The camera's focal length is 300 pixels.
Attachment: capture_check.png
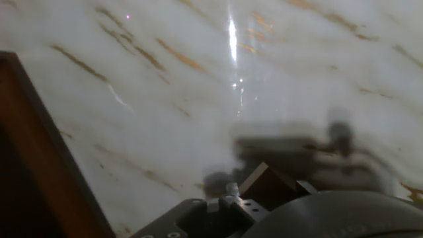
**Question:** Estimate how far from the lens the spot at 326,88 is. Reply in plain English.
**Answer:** It's roughly 369 millimetres from the lens.

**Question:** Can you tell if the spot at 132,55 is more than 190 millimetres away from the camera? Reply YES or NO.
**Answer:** YES

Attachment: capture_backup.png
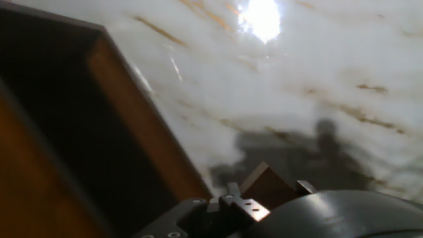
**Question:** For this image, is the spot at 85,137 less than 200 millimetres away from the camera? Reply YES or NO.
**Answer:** NO

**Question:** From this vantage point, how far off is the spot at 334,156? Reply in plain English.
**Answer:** I'd estimate 468 millimetres.

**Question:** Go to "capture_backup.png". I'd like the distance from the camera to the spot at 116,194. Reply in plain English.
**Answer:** Somewhere near 506 millimetres.

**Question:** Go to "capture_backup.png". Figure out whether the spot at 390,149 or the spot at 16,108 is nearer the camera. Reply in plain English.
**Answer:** The spot at 16,108 is closest.

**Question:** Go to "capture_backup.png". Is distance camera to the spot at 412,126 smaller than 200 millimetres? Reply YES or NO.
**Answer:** NO

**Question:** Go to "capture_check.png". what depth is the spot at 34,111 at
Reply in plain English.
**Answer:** Close to 387 millimetres.

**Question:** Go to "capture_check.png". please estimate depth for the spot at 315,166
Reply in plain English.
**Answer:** Close to 381 millimetres.

